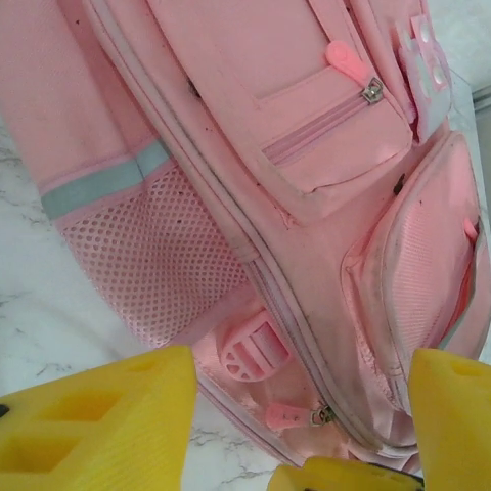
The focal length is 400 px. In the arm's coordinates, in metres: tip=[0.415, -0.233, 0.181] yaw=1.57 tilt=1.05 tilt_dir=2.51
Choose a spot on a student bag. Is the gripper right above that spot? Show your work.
Student bag: pixel (280, 113)
Where the gripper would land: (76, 355)
Gap right in the image: about 0.035 m
Gap up in the image: about 0.107 m
Image right, in the arm's axes = (cos(yaw), sin(yaw)) = (cos(1.57), sin(1.57)) = (0.001, 1.000)
Image up, in the arm's axes = (-sin(yaw), cos(yaw)) = (-1.000, 0.001)
Move = gap right * image right + gap up * image up = 0.035 * (0.001, 1.000) + 0.107 * (-1.000, 0.001) = (-0.107, 0.035) m
Target = tip + move = (0.415, -0.233) + (-0.107, 0.035) = (0.308, -0.198) m
Length of the move = sqrt((-0.107)^2 + 0.035^2) = 0.113 m
Lined up (within 0.02 m)? 0.113 >= 0.02, so no
